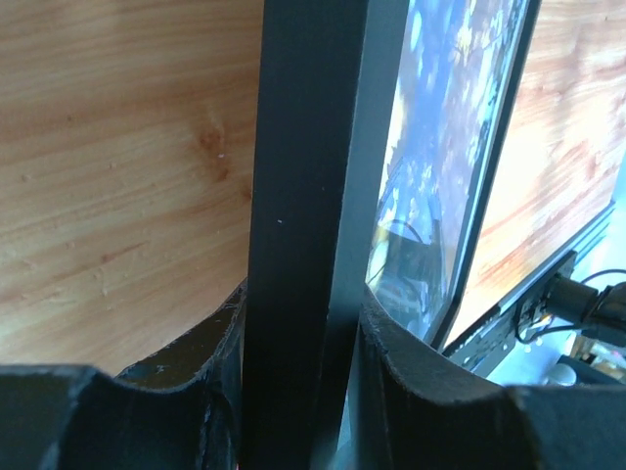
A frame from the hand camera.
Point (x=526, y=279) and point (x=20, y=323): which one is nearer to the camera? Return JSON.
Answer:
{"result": "point (x=20, y=323)"}
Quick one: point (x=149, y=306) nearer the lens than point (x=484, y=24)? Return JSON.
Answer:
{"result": true}
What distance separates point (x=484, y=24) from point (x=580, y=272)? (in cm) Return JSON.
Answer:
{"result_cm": 70.3}
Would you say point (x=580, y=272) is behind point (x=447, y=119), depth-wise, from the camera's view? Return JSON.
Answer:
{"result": true}
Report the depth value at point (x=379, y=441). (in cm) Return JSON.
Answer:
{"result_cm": 8.6}
